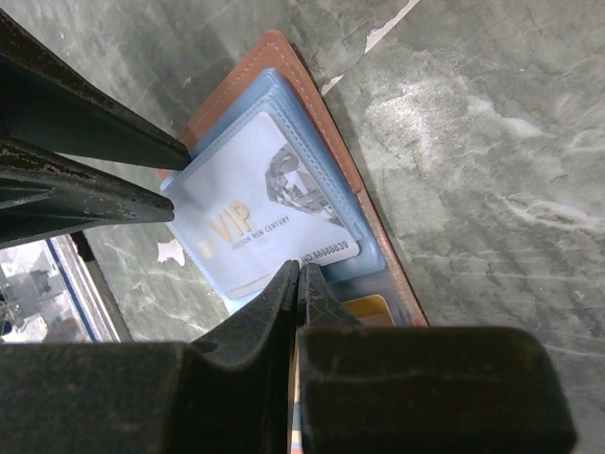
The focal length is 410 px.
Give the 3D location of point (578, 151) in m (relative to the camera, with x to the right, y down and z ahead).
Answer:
(0.061, -0.016, 0.087)

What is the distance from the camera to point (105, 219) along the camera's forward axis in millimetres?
156

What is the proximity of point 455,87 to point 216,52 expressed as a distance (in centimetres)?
9.8

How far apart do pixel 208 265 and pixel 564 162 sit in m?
0.144

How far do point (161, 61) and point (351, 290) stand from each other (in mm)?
135

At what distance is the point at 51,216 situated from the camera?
15.6 cm

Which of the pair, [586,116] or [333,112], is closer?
[586,116]

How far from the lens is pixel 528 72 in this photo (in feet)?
0.292

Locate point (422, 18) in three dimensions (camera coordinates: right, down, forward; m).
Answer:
(0.031, -0.053, 0.102)

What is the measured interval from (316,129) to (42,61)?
0.302 ft

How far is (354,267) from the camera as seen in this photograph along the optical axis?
0.134 metres

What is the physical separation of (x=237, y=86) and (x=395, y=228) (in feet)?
0.245

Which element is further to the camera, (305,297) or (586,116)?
(305,297)

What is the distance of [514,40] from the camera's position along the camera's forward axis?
3.50 inches

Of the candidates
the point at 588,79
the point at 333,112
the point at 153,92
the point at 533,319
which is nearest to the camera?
the point at 588,79

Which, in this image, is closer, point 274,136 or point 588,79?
point 588,79

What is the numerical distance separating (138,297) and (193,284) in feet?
0.286

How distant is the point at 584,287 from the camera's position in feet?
0.308

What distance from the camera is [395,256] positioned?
0.129 meters

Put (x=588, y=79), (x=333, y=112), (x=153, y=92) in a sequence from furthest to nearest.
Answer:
(x=153, y=92) > (x=333, y=112) > (x=588, y=79)

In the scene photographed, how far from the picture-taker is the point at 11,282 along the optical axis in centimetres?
70.0

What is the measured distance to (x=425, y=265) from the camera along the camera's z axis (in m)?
0.122

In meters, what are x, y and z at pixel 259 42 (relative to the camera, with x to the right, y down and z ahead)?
(-0.015, -0.063, 0.139)
